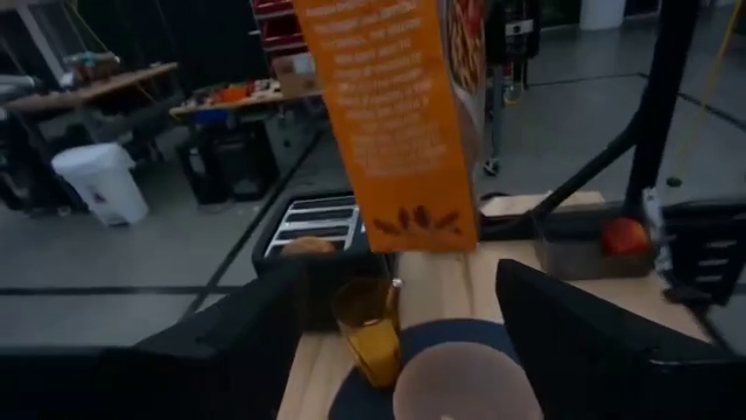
Input: Exercise: find the lateral displacement from the fingertips to the amber tumbler. Tell me briefly.
Output: Best guess: 28mm left.
Input: What distance along the pointing axis separates the jaws from the amber tumbler? Tell me briefly.
Output: About 354mm, forward only.
Input: in the cam frame, jaws up or down toward the amber tumbler
Tell me briefly.
Output: Go down to aim at the amber tumbler.
